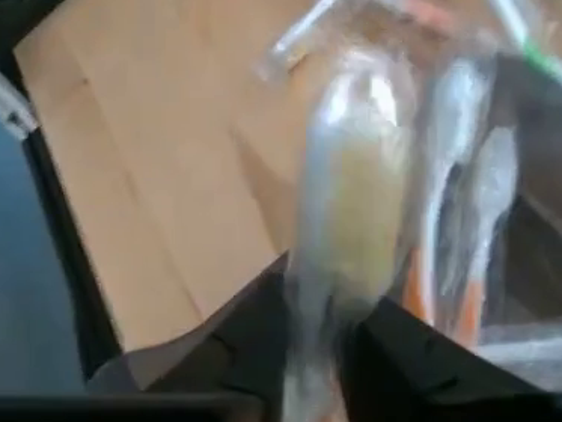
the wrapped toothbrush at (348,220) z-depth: 9 centimeters
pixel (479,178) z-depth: 22 centimeters
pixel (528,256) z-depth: 21 centimeters
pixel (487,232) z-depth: 21 centimeters
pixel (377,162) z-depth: 9 centimeters
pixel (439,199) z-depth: 21 centimeters
